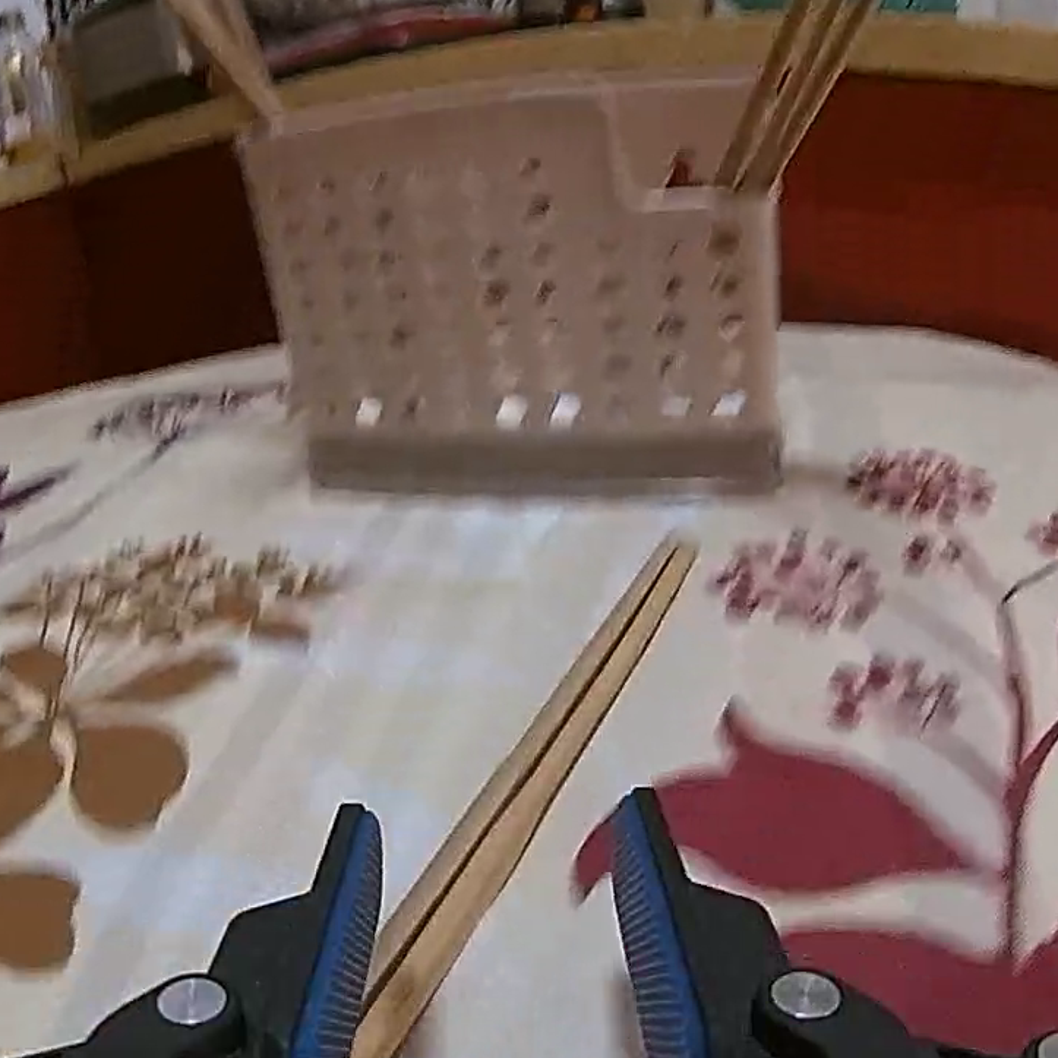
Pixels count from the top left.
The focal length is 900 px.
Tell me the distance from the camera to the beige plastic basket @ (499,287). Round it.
About 28 centimeters.
